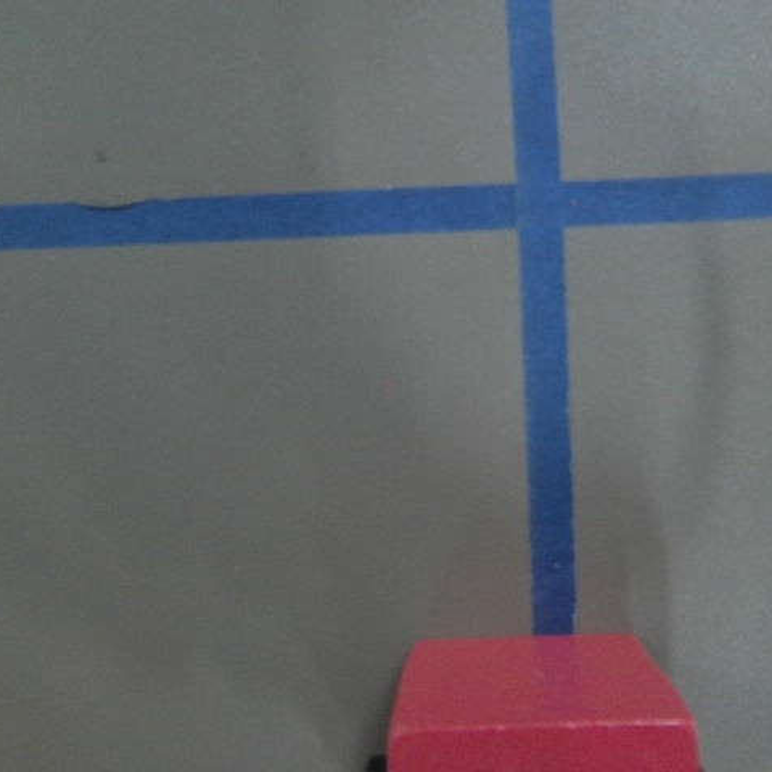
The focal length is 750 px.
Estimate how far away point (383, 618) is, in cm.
17.1
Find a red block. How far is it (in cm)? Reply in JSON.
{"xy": [541, 703], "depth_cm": 13.0}
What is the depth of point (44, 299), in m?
0.169
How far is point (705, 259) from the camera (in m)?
0.167
